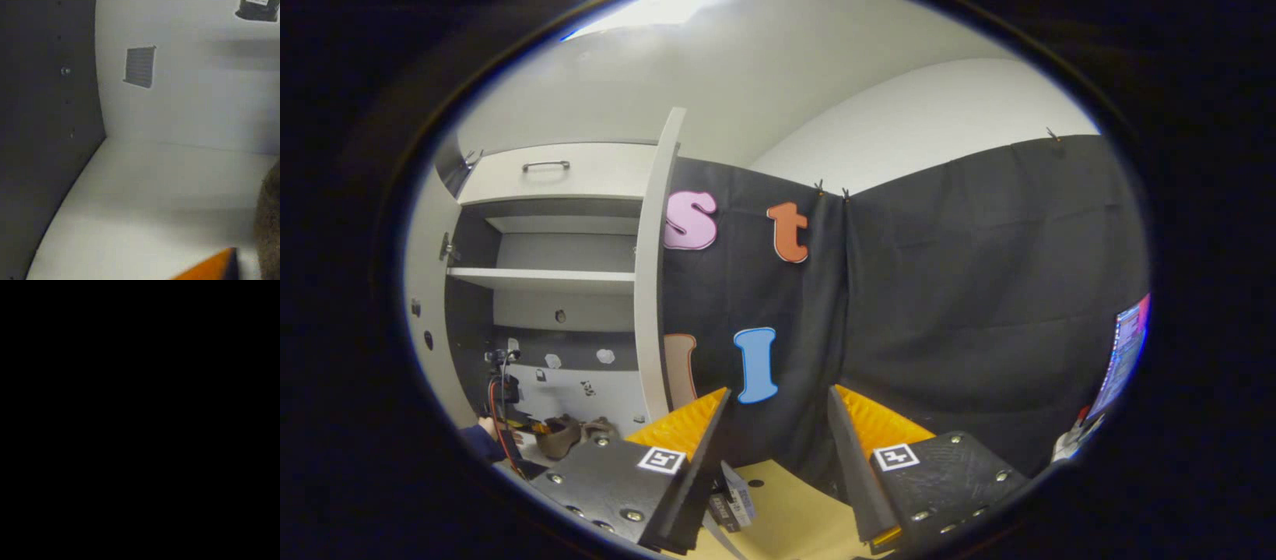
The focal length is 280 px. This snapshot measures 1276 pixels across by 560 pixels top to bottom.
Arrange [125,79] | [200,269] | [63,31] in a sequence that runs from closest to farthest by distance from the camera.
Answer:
[200,269] < [63,31] < [125,79]

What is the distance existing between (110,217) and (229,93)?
0.560ft

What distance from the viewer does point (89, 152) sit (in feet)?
0.945

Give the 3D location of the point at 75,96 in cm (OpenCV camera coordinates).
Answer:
(-6.3, -4.2, 24.8)

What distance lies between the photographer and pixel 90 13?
0.230 metres

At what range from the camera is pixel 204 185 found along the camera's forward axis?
251 millimetres

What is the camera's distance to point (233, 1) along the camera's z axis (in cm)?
19.9

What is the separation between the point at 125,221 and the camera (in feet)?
0.736

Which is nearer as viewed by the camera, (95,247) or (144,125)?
(95,247)

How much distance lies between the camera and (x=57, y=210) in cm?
23.6

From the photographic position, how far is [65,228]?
22.3cm

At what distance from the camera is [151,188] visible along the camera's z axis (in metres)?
0.253

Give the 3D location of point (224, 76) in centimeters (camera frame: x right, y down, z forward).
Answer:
(7.6, -6.9, 24.3)

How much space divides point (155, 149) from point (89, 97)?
96 millimetres

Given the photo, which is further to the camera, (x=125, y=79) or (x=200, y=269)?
(x=125, y=79)

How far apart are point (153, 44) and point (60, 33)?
89mm

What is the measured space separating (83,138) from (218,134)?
0.466 ft

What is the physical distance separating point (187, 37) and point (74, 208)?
19.6 centimetres

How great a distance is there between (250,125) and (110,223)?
17.8 centimetres

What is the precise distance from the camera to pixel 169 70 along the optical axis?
0.254 metres

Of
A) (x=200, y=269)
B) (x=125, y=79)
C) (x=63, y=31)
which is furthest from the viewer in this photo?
(x=125, y=79)

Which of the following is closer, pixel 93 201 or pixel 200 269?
pixel 200 269

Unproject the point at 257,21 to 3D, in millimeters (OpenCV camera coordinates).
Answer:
(90, -119, 202)
